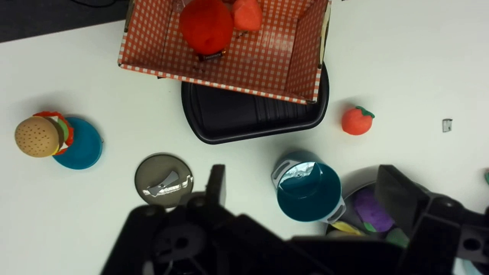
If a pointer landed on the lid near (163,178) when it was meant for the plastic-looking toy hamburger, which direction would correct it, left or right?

Left

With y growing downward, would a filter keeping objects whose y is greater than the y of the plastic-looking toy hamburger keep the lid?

Yes

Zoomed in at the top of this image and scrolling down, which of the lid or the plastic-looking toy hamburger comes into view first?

The plastic-looking toy hamburger

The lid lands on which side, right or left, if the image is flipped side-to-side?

Right

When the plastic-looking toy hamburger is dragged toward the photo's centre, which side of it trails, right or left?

Left

